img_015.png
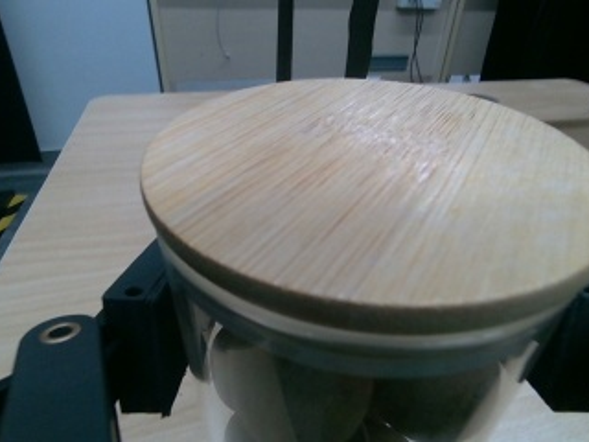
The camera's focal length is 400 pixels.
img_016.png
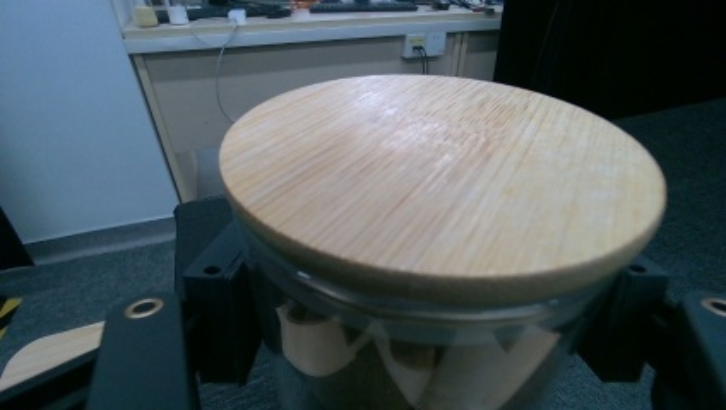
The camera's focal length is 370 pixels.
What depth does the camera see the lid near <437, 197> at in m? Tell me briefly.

0.06 meters or so.

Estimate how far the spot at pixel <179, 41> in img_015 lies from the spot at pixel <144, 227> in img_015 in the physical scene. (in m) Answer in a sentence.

They're about 1.37 meters apart.

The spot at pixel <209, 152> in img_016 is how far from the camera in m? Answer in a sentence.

I'd estimate 1.37 meters.

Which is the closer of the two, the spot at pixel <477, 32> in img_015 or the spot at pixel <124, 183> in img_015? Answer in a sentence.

The spot at pixel <124, 183> in img_015 is in front.

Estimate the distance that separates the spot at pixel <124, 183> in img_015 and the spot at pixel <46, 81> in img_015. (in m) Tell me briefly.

Close to 1.41 meters.

